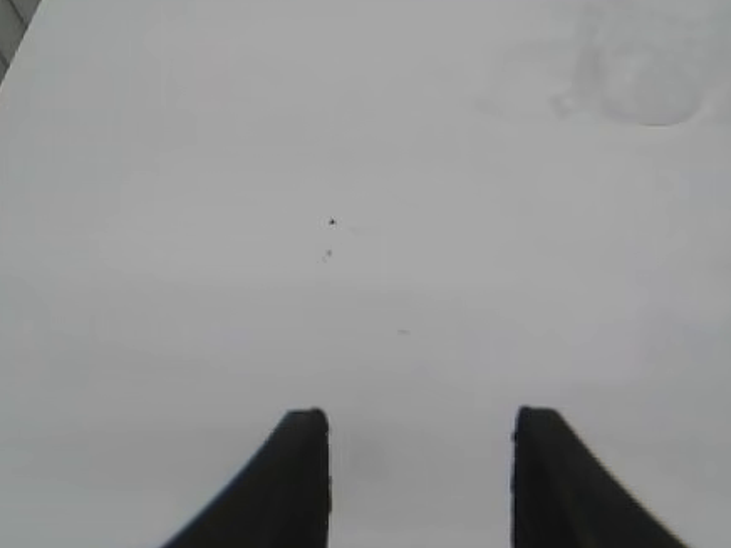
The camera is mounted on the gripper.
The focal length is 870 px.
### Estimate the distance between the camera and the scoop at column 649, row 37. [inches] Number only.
19.7

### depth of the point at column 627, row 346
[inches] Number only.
15.6

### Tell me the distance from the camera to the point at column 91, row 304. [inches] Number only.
17.4

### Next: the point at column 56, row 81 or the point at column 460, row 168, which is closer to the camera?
point at column 460, row 168

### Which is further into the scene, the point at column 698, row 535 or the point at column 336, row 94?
point at column 336, row 94

